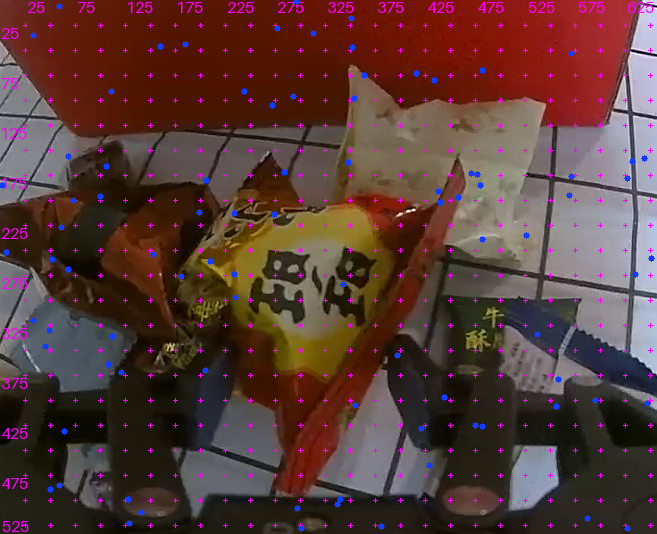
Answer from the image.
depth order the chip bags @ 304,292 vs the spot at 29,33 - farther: The spot at 29,33
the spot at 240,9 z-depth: 181 mm
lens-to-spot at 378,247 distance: 142 mm
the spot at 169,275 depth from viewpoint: 164 mm
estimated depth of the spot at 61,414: 82 mm
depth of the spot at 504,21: 171 mm
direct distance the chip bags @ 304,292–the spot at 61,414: 68 mm
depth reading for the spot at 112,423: 76 mm
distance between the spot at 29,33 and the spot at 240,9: 104 mm
